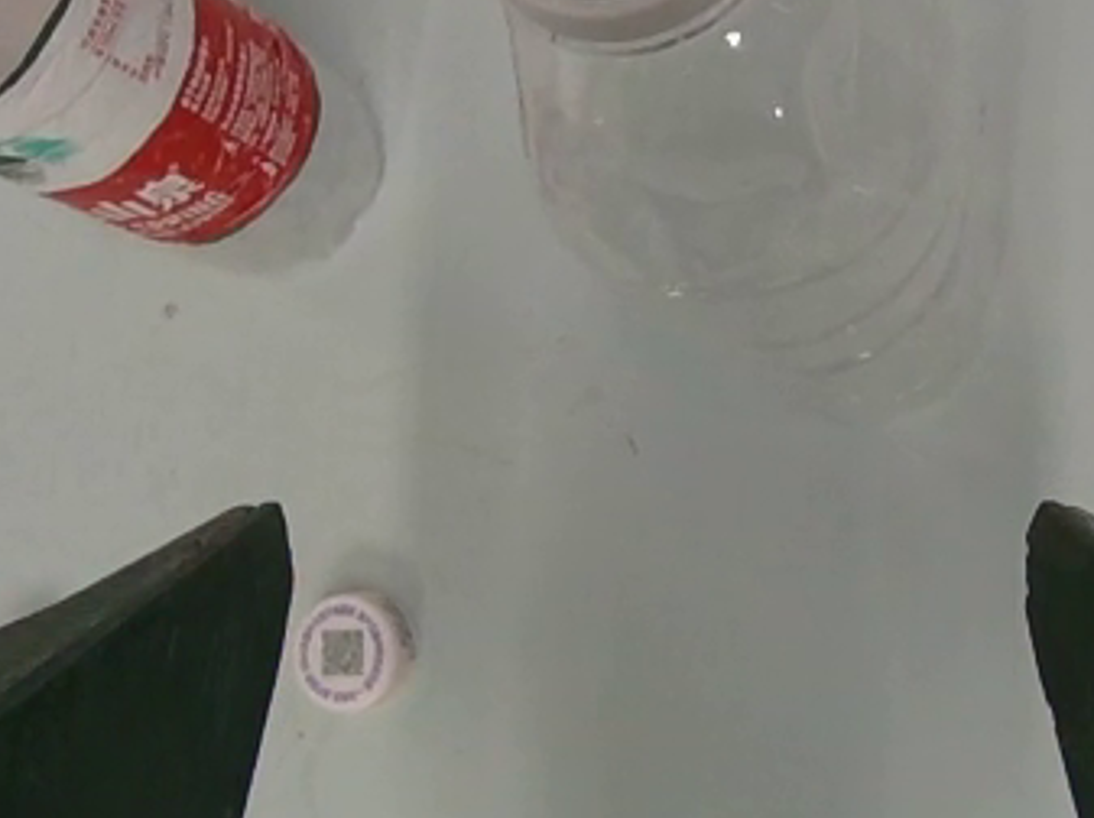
**For my lab report, what is the width of the white cap?**
1.2 inches

**What depth would a depth sensor at the camera report for the white cap?**
12.4 inches

